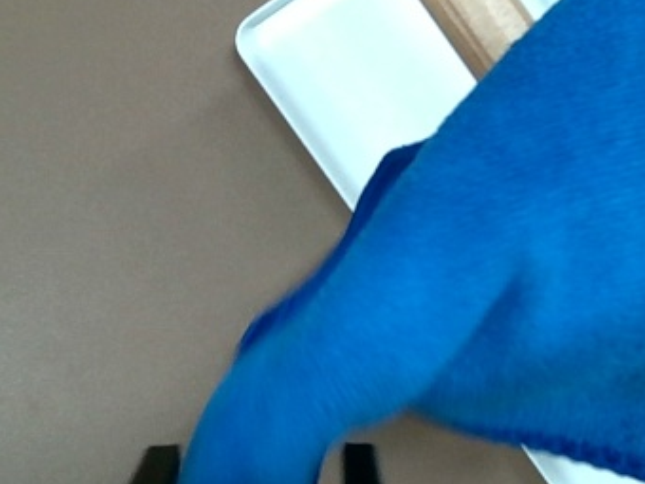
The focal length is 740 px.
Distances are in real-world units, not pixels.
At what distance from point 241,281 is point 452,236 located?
165mm

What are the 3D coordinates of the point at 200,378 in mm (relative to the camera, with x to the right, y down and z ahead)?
(-44, 48, 263)

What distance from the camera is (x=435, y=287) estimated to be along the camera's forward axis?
0.342 feet

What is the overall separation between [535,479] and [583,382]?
0.529ft

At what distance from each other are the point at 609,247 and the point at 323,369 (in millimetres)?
46

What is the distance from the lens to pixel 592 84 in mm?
114

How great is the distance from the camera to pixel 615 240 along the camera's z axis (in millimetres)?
109

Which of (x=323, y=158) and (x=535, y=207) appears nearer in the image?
(x=535, y=207)

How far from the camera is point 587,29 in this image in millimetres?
117

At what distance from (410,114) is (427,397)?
0.158 metres

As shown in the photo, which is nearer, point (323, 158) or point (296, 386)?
point (296, 386)

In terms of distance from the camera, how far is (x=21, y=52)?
26.5 cm

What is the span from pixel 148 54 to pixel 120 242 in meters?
0.069

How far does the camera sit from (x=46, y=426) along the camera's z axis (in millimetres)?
263

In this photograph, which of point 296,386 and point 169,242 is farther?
point 169,242

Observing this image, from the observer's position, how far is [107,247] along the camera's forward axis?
0.865ft

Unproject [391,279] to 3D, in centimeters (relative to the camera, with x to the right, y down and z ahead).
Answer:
(1.0, 0.5, 10.5)

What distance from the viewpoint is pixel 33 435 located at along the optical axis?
0.263 m

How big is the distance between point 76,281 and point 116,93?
2.74 inches

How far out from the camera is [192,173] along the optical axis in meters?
0.264

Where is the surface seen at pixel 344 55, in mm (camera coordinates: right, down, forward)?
(8, -67, 261)
